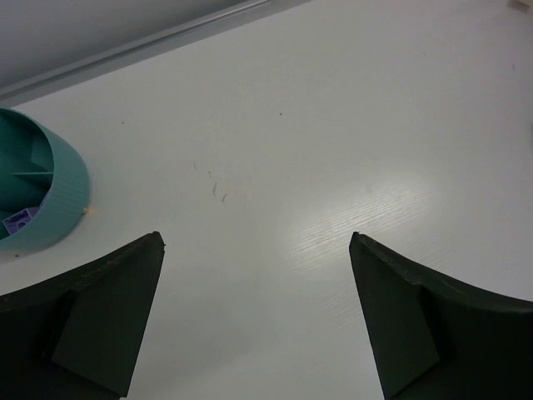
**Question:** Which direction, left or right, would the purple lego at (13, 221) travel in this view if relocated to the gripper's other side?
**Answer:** Right

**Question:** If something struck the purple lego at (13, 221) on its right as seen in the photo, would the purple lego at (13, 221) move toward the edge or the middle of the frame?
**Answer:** The edge

